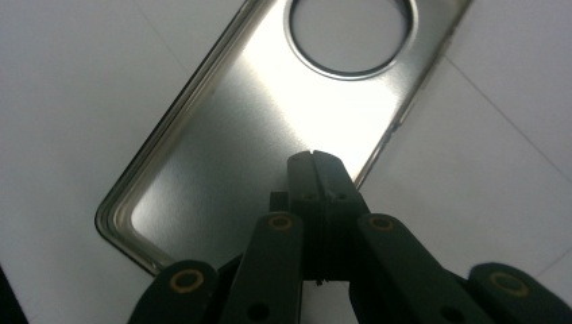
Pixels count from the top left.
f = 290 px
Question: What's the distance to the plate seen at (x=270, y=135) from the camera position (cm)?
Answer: 12.3

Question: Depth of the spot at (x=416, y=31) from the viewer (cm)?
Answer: 12.6

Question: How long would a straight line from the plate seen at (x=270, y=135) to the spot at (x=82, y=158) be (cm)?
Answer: 8.2

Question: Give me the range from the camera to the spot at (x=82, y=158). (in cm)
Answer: 12.6

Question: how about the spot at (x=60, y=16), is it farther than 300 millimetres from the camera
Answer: No

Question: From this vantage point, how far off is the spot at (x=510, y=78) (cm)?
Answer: 12.0

